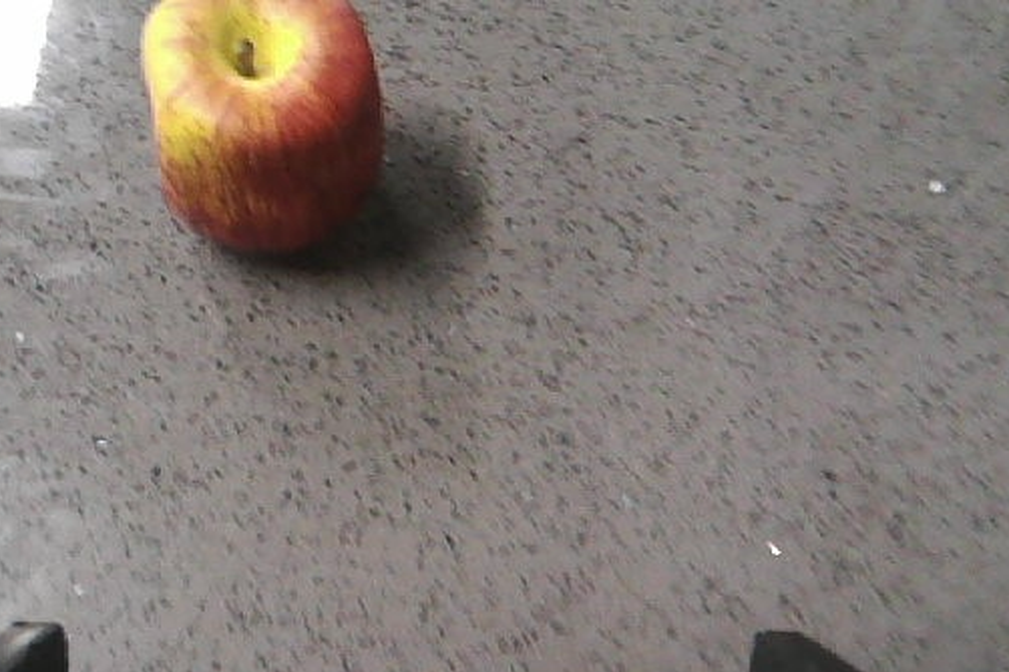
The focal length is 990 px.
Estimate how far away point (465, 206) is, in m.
0.324
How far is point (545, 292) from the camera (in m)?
0.314
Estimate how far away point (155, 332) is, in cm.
30.6
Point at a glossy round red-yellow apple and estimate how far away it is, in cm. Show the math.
Location: (264, 91)
Opposite edges: (153, 125), (382, 125)
Size in pixels = 382 - 153 = 229 px
Real size ≈ 6.1 cm
Distance = focal length * real size / size in pixels = 990 * 6.1 / 229 = 26.4 cm
